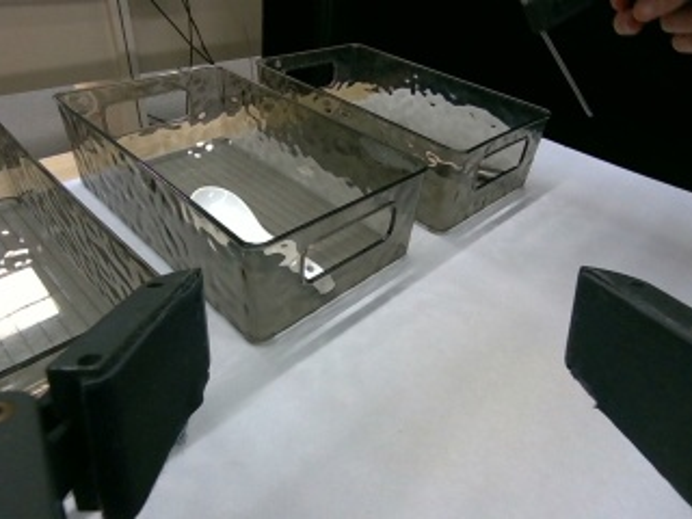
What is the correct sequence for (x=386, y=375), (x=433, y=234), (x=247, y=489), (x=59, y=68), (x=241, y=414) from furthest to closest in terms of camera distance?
1. (x=59, y=68)
2. (x=433, y=234)
3. (x=386, y=375)
4. (x=241, y=414)
5. (x=247, y=489)

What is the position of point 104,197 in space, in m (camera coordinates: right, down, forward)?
(-0.193, -0.049, 0.378)

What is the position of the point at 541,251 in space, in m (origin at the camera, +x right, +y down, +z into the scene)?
(0.163, -0.006, 0.388)

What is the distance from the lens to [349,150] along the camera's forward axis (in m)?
0.374

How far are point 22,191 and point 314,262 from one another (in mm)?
227

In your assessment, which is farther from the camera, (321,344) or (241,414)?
(321,344)

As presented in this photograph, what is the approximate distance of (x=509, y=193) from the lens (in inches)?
18.16

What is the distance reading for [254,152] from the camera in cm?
47.2

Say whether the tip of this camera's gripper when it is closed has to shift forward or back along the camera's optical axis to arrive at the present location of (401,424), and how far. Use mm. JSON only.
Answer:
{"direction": "forward", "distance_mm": 137}

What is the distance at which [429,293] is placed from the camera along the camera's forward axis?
0.336m

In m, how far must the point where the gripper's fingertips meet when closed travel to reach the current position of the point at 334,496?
0.148

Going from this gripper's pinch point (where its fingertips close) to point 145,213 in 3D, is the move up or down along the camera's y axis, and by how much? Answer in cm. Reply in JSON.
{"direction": "up", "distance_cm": 3.9}

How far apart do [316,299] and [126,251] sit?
4.68 inches

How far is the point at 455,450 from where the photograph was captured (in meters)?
0.241

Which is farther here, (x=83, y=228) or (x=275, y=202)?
(x=275, y=202)

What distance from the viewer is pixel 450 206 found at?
380mm

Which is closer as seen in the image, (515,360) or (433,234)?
(515,360)

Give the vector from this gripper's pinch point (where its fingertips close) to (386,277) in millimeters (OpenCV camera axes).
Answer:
(18, 6, 233)

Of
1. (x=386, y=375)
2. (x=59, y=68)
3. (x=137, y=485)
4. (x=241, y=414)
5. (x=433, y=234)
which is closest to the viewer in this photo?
(x=137, y=485)

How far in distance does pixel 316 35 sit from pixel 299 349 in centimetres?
100.5

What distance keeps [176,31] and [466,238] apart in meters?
1.252

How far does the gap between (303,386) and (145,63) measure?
4.320ft

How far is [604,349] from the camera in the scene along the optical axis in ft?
0.274

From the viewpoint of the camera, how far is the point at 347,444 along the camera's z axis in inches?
9.42

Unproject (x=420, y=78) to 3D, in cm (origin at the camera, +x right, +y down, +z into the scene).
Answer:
(8.3, -20.2, 52.2)

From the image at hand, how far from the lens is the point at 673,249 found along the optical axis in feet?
1.339

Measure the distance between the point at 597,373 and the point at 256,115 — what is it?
415mm
